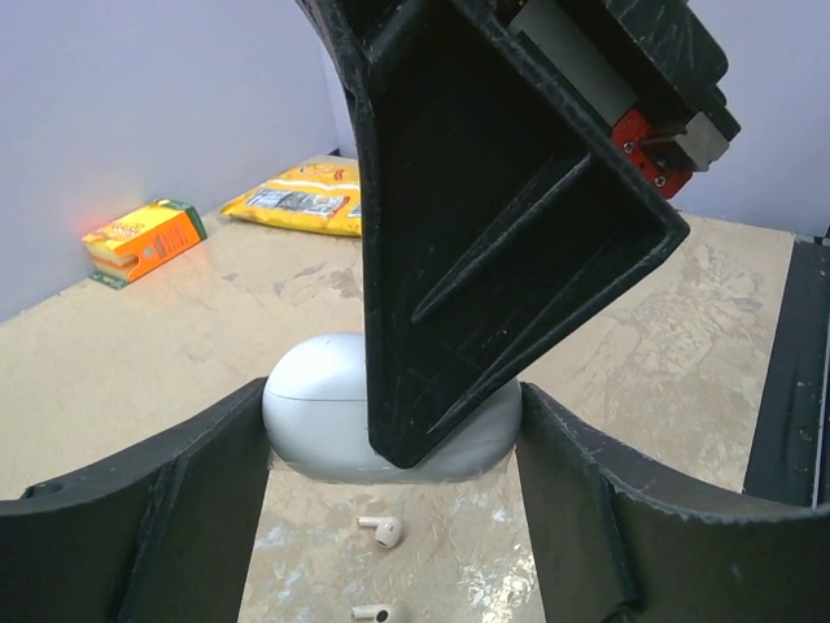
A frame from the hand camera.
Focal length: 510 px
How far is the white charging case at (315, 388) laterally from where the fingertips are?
left: 1.7 centimetres
